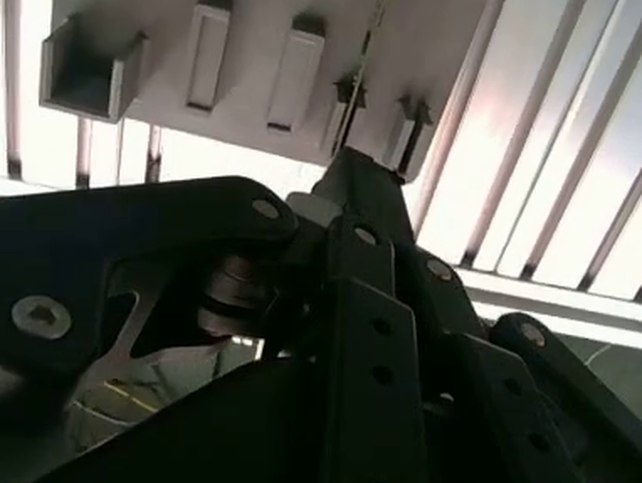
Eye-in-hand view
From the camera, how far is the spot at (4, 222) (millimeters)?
Maybe 84 mm.

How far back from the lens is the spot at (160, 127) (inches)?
Estimated at 14.3 in.

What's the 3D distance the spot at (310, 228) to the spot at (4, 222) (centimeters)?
About 5.7 cm, straight-line.

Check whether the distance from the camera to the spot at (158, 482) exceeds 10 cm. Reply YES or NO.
NO

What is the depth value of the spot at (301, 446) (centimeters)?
That's 7.9 cm.

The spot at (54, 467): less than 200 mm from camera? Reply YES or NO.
YES

